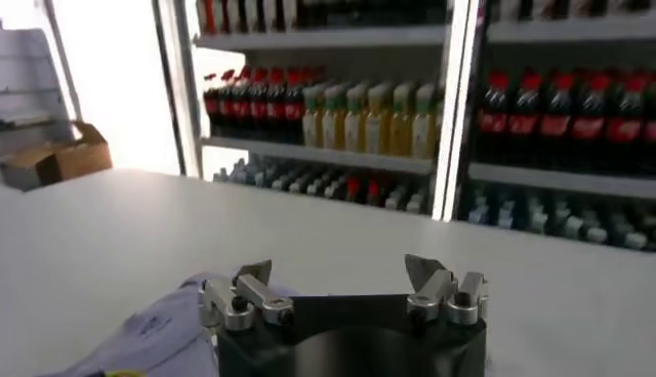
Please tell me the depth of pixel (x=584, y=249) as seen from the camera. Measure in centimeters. 35.3 cm.
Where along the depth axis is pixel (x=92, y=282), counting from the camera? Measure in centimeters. Estimated at 32.8 cm.
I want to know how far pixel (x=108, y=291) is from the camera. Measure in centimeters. It's about 31.5 cm away.
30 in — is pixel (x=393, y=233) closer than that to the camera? Yes
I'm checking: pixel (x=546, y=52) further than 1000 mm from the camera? No
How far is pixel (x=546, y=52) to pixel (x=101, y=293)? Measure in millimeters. It comes to 715 mm.
